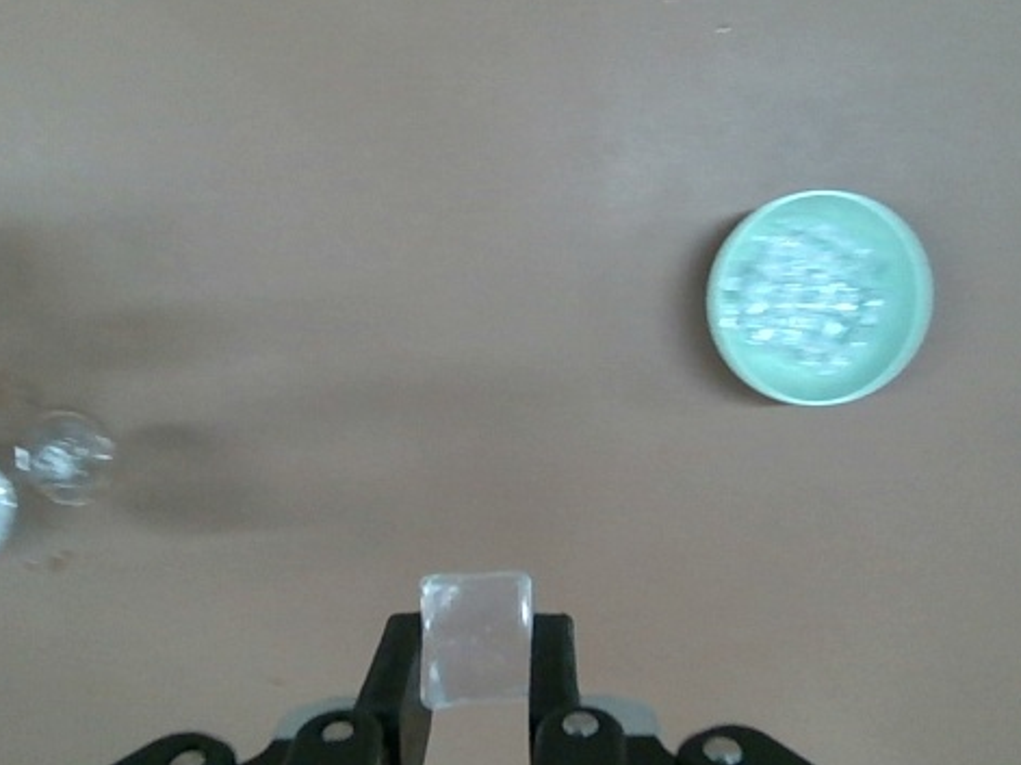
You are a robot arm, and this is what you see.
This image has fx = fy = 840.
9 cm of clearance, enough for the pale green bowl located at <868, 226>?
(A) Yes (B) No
B

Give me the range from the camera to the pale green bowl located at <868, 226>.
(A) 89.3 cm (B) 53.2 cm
B

